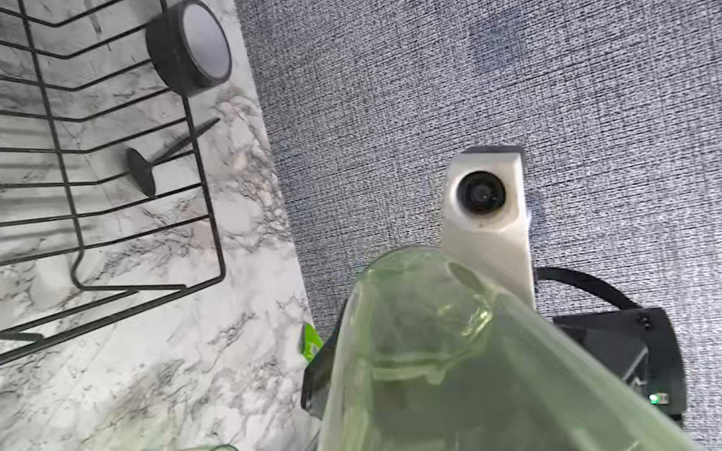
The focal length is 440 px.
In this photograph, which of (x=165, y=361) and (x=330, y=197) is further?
(x=330, y=197)

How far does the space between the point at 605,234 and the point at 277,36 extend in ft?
1.82

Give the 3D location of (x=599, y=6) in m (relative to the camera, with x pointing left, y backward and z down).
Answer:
(-0.290, -0.611, -0.254)

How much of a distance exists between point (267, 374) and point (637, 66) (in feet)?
1.95

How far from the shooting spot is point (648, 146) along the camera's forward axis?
620mm

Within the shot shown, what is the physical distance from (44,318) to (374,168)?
1.661 ft

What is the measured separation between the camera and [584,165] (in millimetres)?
643

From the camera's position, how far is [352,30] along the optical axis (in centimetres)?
69.0

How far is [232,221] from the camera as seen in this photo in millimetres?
560

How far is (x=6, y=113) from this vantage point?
30.3cm

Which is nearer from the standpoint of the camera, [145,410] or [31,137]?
[31,137]

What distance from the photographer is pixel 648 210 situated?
0.63m

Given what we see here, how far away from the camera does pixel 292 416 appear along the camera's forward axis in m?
0.61

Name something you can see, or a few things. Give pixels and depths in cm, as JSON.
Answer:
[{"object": "black tape roll", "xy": [190, 46], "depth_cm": 46.5}]

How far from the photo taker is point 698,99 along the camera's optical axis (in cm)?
60.0

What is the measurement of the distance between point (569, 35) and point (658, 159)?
0.18 m

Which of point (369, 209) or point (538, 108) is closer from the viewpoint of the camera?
point (538, 108)

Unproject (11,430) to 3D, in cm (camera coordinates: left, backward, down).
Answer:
(24.4, -27.5, 13.4)
